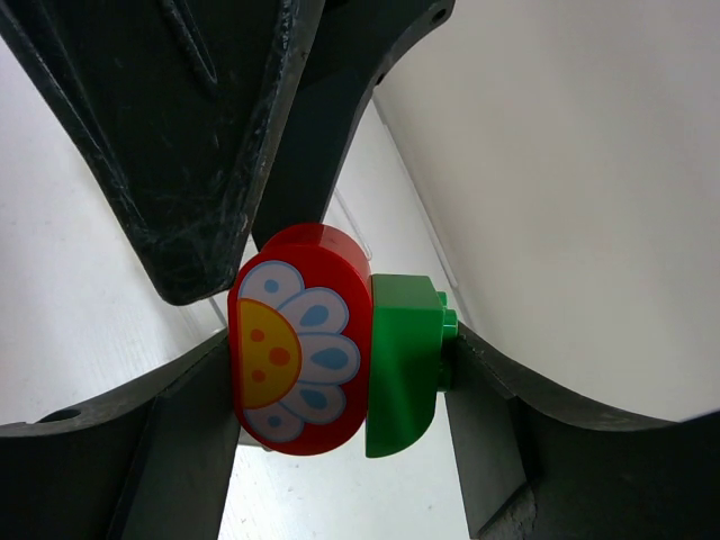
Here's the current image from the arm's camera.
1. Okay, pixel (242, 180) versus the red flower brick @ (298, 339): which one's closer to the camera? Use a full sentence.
In the comparison between pixel (242, 180) and the red flower brick @ (298, 339), the closer to the camera is pixel (242, 180).
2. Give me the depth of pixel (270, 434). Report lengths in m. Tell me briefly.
Pixel (270, 434) has a depth from the camera of 0.128 meters.
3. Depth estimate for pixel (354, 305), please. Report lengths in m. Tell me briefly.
The camera is separated from pixel (354, 305) by 0.117 meters.
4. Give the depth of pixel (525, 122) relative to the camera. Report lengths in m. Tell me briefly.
Pixel (525, 122) is at a depth of 0.479 meters.
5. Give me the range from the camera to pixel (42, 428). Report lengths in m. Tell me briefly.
The distance from the camera to pixel (42, 428) is 0.064 meters.
